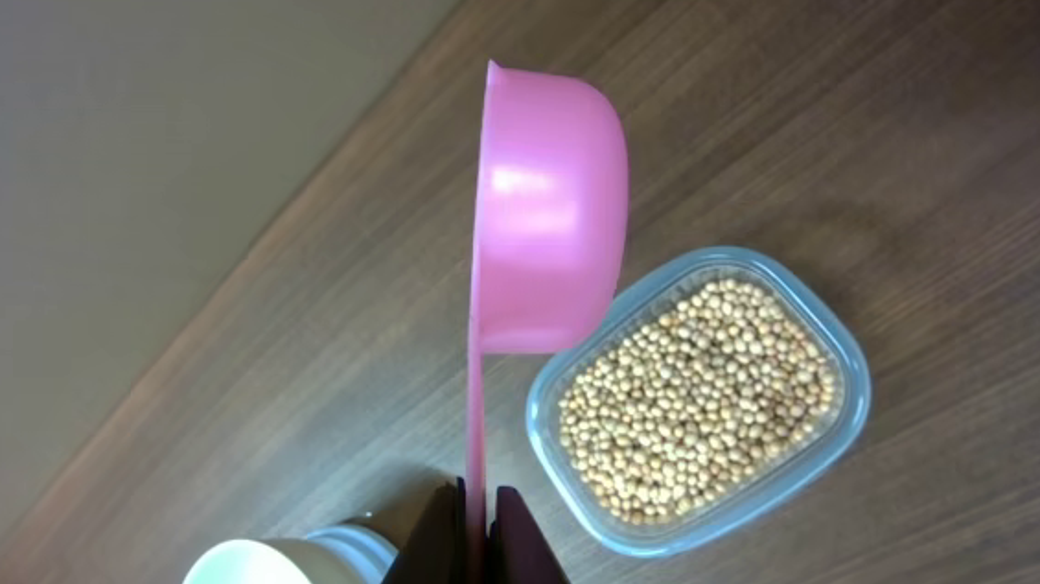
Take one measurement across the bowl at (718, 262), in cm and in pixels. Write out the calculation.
True size ~ 15.9 cm
Opposite edges: (566, 500), (823, 306)
Apparent size = sqrt((823 - 566)**2 + (500 - 306)**2) = 322 px
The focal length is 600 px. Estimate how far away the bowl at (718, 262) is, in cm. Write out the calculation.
Distance = focal length * true size / apparent size = 600 * 15.9 / 322 = 29.6 cm
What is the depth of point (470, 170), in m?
0.459
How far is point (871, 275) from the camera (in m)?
0.322
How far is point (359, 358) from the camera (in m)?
0.495
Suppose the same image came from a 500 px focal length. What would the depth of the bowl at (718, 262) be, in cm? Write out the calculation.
Distance = focal length * true size / apparent size = 500 * 15.9 / 322 = 24.7 cm
